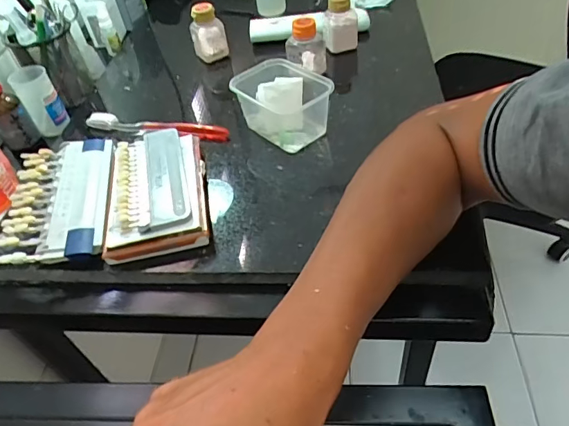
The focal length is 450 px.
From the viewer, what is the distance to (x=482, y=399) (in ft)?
1.190

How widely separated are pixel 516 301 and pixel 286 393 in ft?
4.845

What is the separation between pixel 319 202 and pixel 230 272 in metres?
0.110

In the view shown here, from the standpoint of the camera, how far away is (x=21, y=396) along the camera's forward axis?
405mm

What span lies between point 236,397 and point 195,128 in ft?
1.220

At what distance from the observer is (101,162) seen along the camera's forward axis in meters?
0.499

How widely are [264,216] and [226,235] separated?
41 millimetres

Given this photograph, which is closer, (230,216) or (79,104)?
(230,216)

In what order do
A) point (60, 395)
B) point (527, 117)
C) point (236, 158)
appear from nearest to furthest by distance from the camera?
point (527, 117) < point (60, 395) < point (236, 158)

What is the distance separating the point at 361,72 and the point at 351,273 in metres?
0.398

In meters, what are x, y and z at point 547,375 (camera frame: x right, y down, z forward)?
(0.651, 0.402, 1.115)

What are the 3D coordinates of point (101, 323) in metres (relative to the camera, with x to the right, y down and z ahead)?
(-0.166, 0.101, 0.408)

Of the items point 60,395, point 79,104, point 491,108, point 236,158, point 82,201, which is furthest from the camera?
point 79,104

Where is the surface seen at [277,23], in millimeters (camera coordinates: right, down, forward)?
(-10, -287, 681)

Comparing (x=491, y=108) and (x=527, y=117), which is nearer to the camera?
(x=527, y=117)

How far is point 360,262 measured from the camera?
0.290 metres

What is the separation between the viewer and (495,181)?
31.7 cm

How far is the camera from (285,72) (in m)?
0.533

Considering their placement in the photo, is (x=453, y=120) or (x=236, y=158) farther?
(x=236, y=158)

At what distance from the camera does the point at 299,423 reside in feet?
0.763

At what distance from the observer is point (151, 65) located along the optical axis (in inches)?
34.19

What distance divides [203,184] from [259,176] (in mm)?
60

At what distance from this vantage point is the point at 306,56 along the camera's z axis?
60.1 cm
